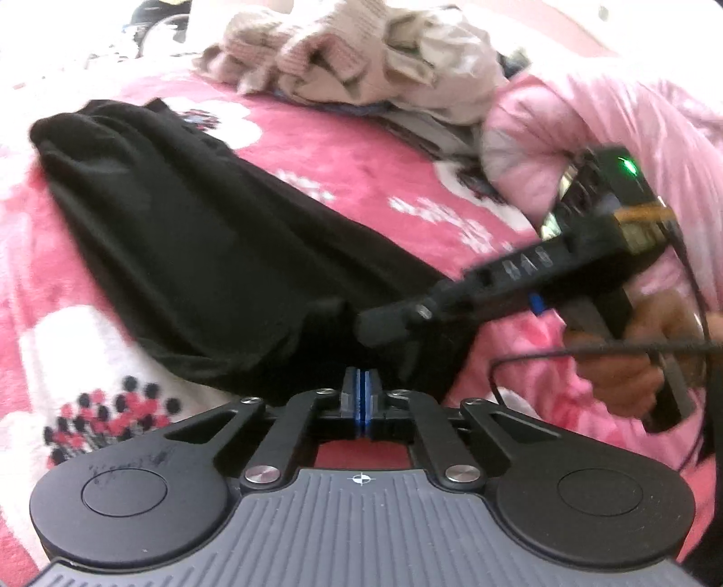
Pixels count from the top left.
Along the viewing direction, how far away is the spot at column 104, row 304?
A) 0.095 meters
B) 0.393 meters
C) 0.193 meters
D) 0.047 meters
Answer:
C)
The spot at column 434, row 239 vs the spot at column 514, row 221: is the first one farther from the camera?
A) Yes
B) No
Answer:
B)
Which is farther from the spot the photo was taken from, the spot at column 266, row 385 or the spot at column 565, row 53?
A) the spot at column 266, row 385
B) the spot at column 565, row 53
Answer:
B)
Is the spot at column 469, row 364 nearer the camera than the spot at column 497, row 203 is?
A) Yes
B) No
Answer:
A)
